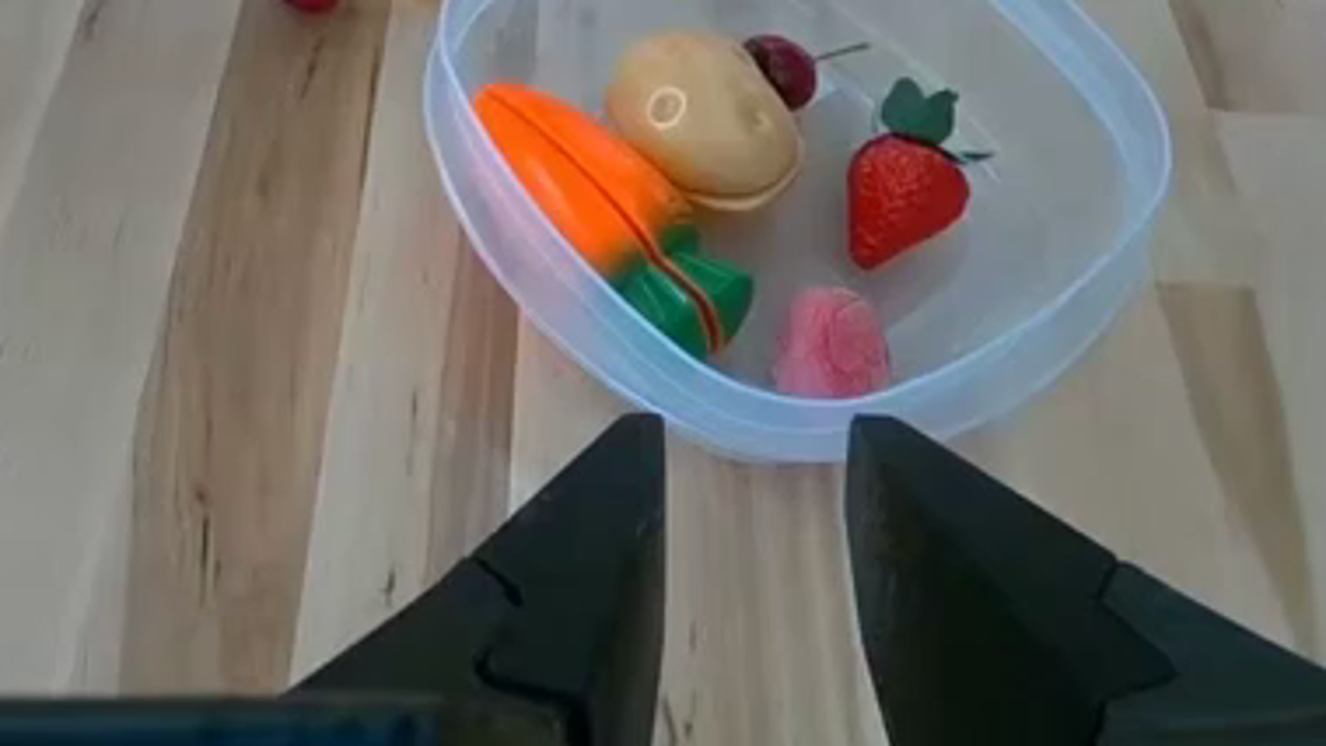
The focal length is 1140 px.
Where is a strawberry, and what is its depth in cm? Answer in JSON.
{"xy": [911, 183], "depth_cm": 29.0}
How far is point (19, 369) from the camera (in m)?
0.27
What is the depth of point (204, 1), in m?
0.34
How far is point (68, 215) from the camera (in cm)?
29.6
